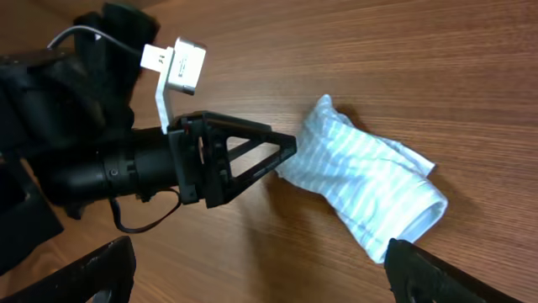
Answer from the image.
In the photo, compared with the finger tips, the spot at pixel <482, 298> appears lower.
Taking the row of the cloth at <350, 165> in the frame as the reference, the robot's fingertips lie below it.
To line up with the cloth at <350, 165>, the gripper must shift right.
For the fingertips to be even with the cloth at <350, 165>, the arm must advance 157 millimeters.
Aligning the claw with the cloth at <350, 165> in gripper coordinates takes 78 millimeters to the right and 48 millimeters down.
